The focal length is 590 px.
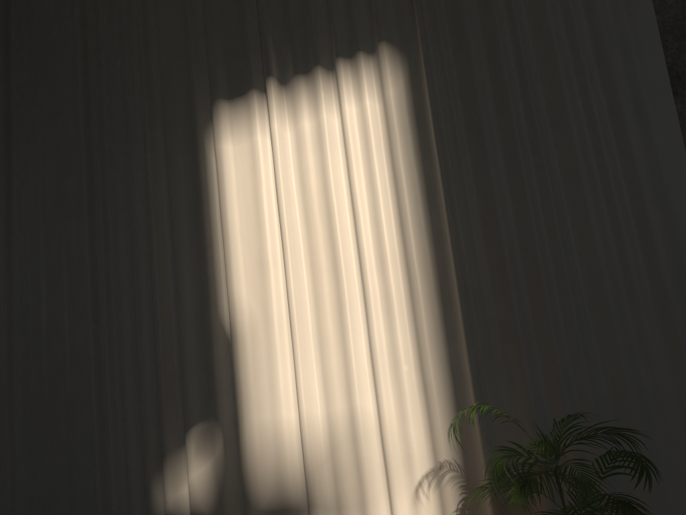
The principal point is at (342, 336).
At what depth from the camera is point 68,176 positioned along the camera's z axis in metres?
5.99

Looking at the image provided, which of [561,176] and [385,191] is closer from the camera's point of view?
[561,176]

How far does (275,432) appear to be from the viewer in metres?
4.80

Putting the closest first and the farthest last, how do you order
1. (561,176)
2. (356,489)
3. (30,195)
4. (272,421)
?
(561,176), (356,489), (272,421), (30,195)

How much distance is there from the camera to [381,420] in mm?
4447

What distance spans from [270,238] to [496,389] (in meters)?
2.26

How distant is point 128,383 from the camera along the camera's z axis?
5431 mm

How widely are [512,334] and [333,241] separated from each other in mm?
1614

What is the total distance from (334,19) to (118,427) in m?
4.08

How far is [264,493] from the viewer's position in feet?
15.7

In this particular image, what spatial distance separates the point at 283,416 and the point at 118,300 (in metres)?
2.06

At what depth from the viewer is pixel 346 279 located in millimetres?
4711

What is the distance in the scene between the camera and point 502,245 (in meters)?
4.25

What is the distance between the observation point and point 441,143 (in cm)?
447

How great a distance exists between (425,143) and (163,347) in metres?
2.85

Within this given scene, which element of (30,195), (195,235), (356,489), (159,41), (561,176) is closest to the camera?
(561,176)

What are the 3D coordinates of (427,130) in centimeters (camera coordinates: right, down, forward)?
(66, -162, 461)

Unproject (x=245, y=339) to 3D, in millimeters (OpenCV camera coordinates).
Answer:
(-827, 21, 4994)

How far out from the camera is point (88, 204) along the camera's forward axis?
5815 mm

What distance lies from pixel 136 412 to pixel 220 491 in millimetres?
1160

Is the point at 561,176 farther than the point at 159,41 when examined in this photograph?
No

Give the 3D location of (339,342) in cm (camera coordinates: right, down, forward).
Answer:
(-2, 5, 469)

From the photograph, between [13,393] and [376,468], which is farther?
[13,393]
